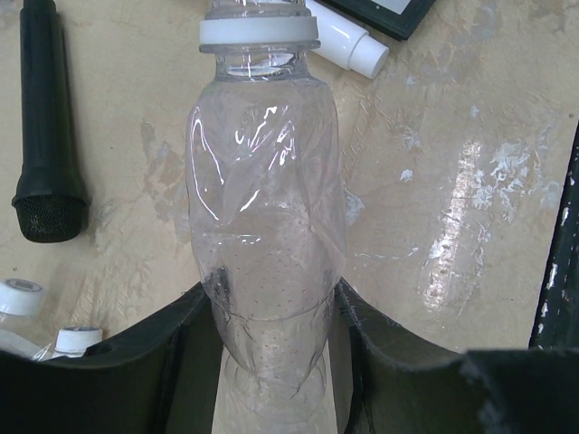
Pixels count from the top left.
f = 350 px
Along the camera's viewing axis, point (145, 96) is 31.4 cm out.
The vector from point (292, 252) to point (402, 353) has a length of 3.7 cm.
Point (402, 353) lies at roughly 6.8 cm from the camera.
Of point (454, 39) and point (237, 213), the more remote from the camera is point (454, 39).
